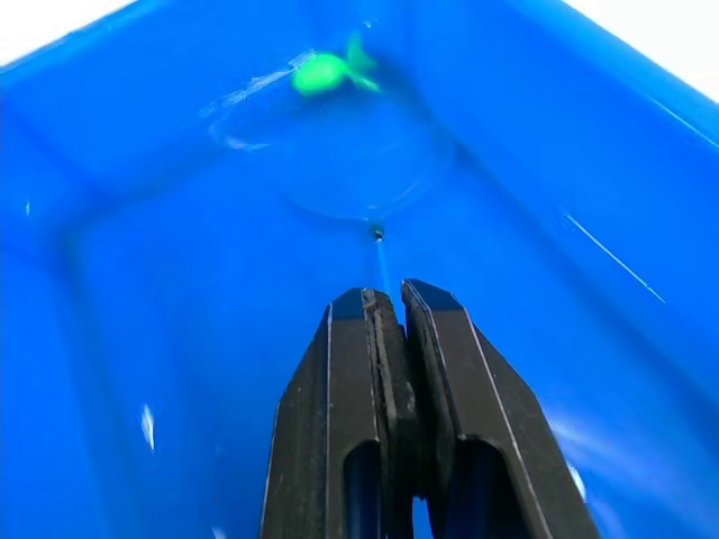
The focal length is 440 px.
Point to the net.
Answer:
[362,168]

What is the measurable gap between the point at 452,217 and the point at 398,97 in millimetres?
61

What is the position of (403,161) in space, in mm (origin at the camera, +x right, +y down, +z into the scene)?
(17, -41, 173)

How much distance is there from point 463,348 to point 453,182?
109 millimetres

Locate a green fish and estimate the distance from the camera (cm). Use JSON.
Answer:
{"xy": [320, 75], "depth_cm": 19.0}

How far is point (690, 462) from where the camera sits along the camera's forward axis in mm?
114

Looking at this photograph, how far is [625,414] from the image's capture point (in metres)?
0.122

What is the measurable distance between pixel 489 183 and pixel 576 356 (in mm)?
67

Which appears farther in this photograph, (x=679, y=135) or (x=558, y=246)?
(x=558, y=246)

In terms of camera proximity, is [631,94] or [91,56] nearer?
[631,94]

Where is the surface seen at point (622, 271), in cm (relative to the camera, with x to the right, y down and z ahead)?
(7.7, 0.2, 12.8)

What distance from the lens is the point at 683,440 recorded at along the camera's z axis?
11.7 centimetres

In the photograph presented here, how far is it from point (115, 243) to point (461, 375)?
0.167m

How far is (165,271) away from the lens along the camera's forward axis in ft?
0.560

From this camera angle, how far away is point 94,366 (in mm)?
155

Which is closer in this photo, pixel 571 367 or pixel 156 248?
pixel 571 367

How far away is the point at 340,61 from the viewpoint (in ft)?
0.621

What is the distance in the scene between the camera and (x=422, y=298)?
7.8 cm

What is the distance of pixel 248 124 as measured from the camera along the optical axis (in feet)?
0.632
